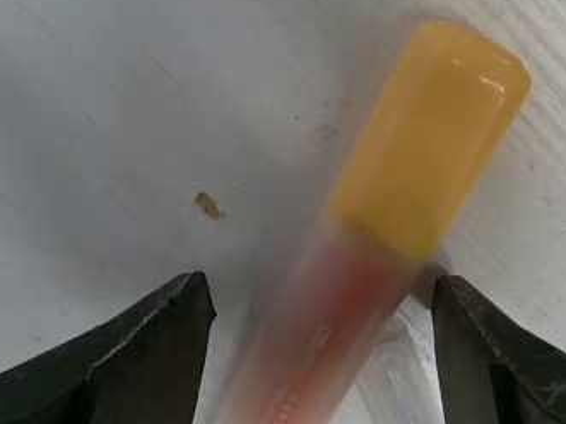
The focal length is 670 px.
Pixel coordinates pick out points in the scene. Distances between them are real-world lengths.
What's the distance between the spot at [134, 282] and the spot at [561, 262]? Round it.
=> 10 cm
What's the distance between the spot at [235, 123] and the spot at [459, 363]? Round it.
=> 6 cm
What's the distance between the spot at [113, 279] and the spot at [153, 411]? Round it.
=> 5 cm
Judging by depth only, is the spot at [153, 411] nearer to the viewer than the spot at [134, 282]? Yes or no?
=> yes
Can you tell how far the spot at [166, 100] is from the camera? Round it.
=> 14 cm
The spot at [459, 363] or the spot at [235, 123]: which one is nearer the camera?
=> the spot at [459, 363]
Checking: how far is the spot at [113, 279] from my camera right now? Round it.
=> 16 cm
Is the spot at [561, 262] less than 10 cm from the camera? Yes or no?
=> no
